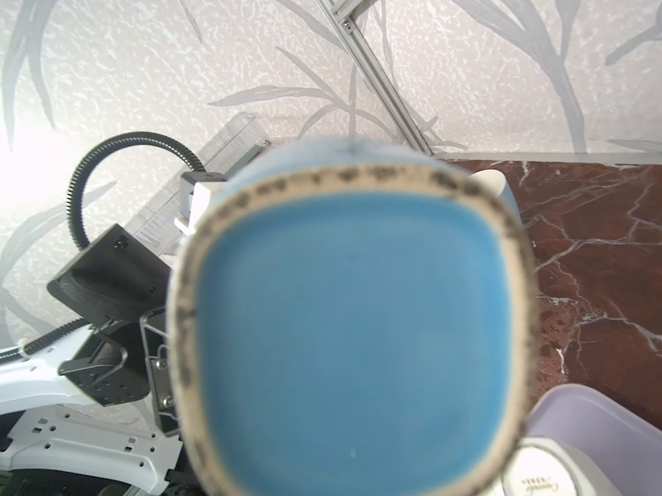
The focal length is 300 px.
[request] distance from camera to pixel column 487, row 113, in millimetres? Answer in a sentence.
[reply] Looking through the camera, pixel column 487, row 113 is about 584 millimetres away.
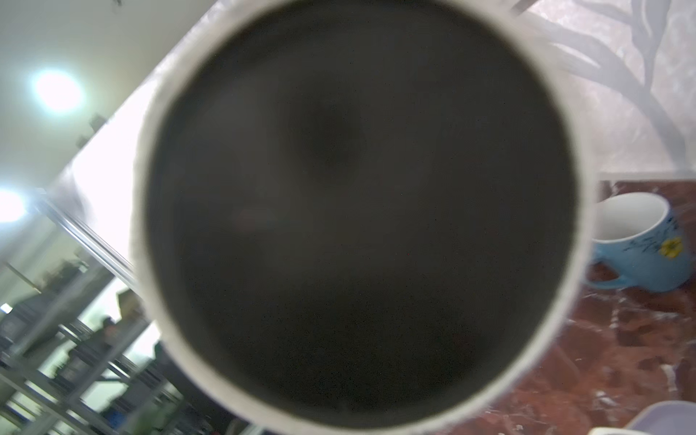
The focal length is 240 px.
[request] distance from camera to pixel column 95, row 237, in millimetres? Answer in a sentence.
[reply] Looking through the camera, pixel column 95, row 237 is about 720 millimetres away.
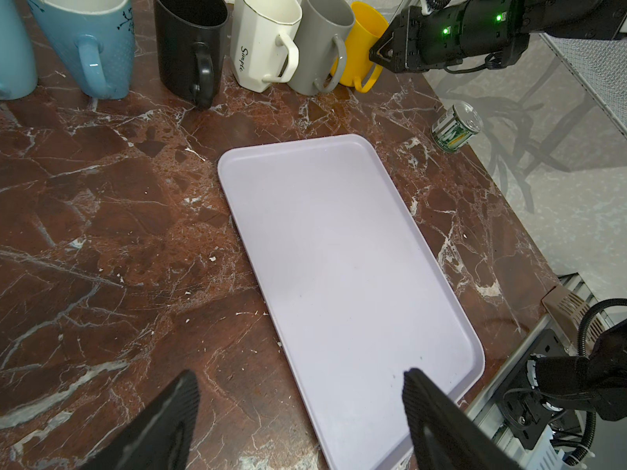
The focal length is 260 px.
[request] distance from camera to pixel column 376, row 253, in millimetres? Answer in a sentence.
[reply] Looking through the camera, pixel column 376, row 253 is about 385 millimetres away.
